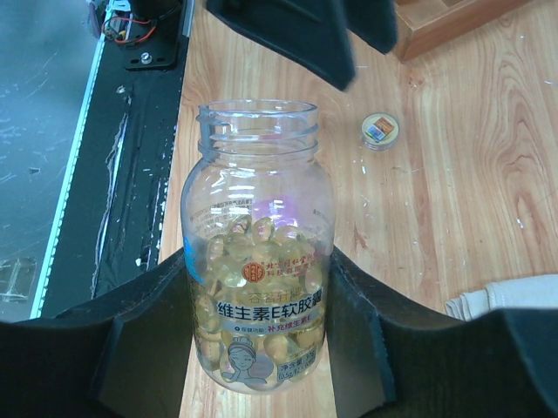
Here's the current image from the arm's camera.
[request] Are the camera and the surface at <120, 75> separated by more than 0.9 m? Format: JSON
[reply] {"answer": false}
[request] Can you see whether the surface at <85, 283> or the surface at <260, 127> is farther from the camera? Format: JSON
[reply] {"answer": "surface at <85, 283>"}
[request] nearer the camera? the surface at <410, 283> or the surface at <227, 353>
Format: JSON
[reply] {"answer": "surface at <227, 353>"}
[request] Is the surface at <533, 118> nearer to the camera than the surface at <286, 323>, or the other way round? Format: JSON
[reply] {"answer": "surface at <286, 323>"}
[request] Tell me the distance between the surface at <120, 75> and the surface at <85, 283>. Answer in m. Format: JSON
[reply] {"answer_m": 0.261}
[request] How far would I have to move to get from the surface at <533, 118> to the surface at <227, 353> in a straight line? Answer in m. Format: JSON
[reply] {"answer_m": 0.395}
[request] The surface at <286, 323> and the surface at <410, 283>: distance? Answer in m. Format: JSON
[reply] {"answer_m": 0.245}
